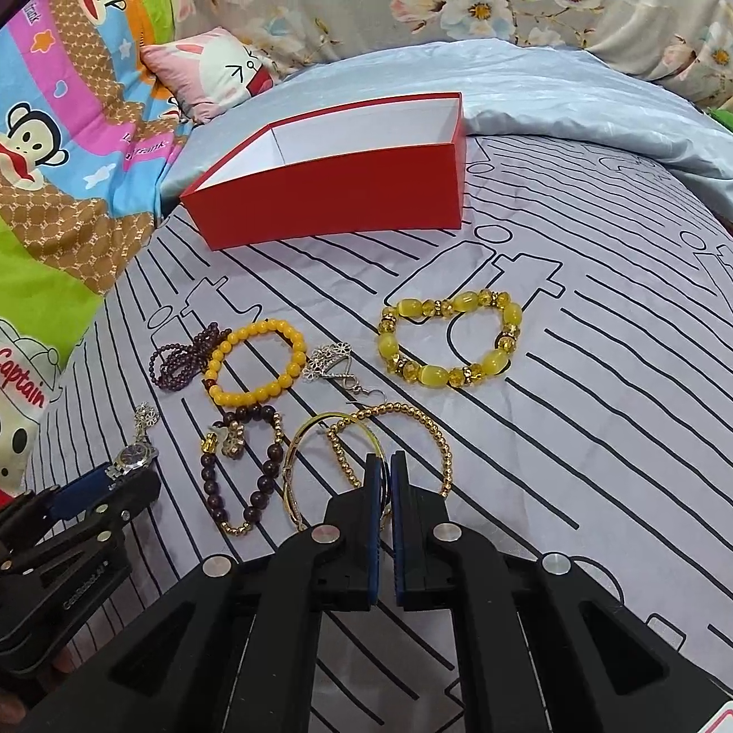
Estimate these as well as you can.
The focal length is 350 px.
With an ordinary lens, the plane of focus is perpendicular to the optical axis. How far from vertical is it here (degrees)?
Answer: approx. 53°
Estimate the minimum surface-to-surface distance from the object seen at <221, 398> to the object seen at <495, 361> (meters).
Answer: approx. 0.04 metres
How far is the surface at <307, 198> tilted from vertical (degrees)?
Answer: approx. 0°
